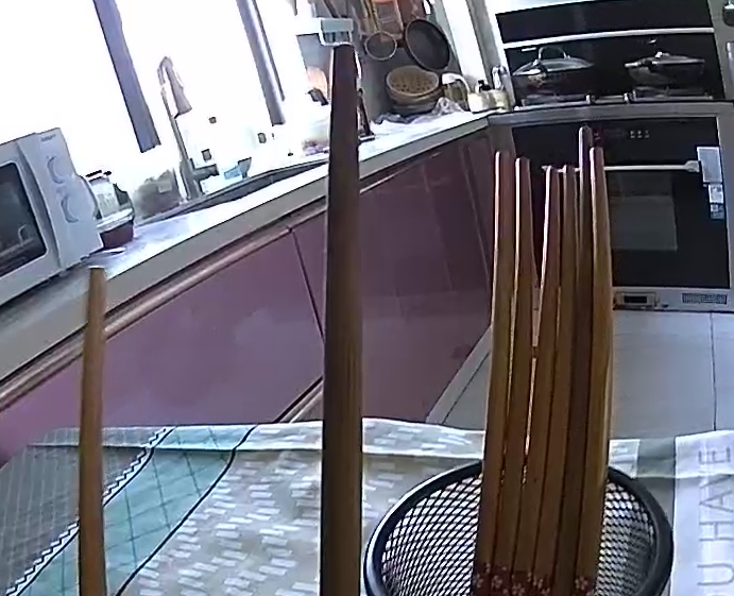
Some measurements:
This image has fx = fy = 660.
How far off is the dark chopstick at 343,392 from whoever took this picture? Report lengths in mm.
approx. 98 mm
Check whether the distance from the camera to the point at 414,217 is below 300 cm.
yes
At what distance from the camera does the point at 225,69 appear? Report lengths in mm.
approx. 2195 mm
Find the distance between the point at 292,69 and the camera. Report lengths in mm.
approx. 2327 mm
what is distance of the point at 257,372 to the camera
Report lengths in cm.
approx. 108.6 cm
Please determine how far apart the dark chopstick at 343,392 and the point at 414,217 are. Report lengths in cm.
approx. 165.9 cm
